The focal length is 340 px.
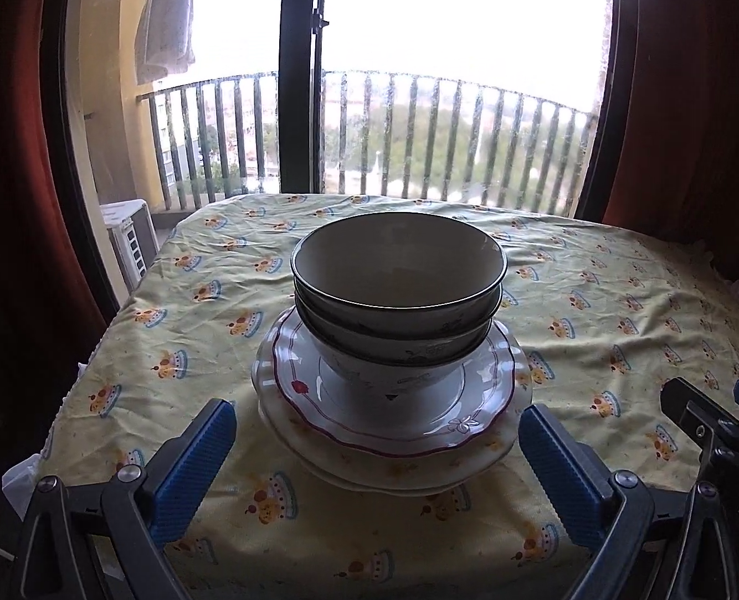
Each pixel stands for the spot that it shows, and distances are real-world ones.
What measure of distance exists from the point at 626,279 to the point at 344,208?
1.684 ft

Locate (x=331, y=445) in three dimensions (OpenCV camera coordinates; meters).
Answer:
(-0.022, 0.085, 0.186)

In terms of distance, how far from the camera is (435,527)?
184 millimetres

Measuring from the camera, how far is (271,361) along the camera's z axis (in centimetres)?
23.1

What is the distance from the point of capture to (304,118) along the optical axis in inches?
25.93

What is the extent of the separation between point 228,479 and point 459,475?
15.5cm

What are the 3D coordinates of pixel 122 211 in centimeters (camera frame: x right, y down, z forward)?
(-118.0, -42.4, 127.3)

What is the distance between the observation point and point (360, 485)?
0.175 metres

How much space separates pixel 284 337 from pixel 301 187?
0.593m

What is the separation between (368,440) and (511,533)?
0.124 m

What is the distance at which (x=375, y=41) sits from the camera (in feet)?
2.004

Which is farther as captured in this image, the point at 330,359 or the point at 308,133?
the point at 308,133

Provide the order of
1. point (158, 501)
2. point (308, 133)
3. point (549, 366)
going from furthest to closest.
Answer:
point (308, 133)
point (549, 366)
point (158, 501)

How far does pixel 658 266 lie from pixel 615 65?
0.528 m

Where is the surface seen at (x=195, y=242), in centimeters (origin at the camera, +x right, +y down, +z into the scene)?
(-25.6, -8.5, 45.2)

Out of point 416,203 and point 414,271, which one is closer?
point 414,271

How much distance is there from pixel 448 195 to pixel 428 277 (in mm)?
674

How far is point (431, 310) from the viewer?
0.156 meters

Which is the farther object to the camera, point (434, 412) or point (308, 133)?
point (308, 133)

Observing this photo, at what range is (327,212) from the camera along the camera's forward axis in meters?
0.565

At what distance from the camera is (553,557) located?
0.160 meters

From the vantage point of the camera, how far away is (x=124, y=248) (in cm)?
124.8

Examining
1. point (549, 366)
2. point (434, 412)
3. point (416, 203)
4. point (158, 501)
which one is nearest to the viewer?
point (158, 501)
